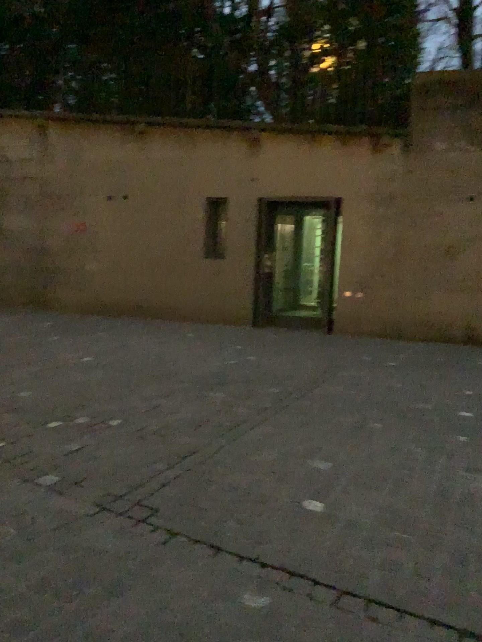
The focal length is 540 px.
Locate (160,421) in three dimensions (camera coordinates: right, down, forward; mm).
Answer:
(-551, 747, 3723)

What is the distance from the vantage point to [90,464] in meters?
2.97

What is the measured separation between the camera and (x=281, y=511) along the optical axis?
8.34 feet

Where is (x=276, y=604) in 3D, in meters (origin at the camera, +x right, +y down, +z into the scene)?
(0.13, 1.02, 1.88)

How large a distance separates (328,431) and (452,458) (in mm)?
779

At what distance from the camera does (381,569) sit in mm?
2119

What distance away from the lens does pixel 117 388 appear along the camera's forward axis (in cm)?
447

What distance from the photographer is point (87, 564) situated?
2037mm

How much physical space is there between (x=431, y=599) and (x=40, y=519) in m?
1.64

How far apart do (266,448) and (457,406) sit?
178 cm

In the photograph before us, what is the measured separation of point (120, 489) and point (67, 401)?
1.58 meters

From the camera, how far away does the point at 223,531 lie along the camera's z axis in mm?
2350

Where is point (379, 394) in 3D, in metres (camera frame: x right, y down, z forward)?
(1.15, 0.66, 4.43)

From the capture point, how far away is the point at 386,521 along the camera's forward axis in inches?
97.3

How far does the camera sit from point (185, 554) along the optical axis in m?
2.16

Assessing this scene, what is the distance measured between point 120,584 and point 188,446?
4.54ft

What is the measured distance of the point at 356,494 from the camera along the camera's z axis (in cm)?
273
